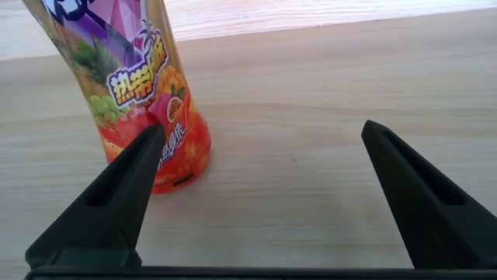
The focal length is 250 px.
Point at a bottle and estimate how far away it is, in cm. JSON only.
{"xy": [109, 34], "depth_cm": 9.7}
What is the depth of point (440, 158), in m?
0.147
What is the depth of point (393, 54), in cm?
25.3
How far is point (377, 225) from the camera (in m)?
0.119
